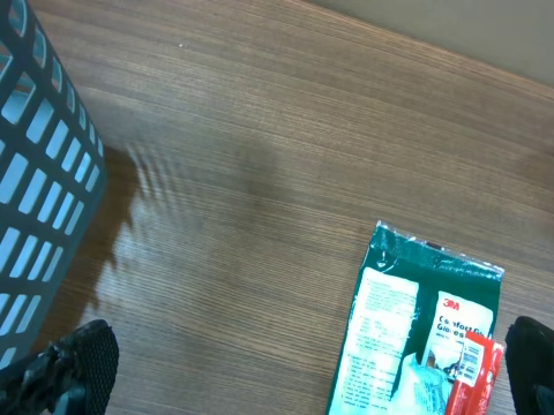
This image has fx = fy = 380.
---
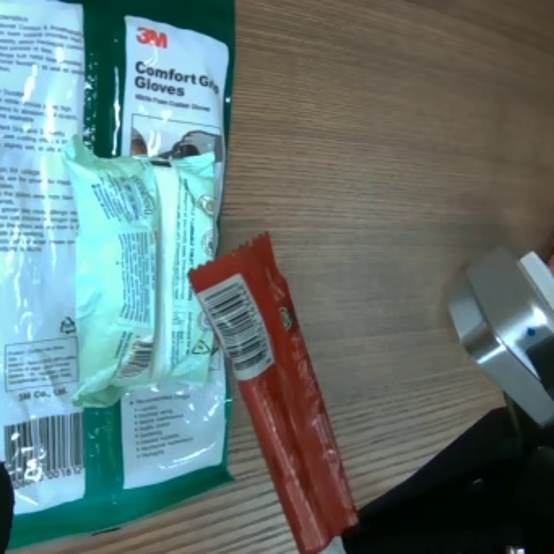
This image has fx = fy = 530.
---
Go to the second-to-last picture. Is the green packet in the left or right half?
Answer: Right
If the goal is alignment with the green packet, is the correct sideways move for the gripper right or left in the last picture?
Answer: Left
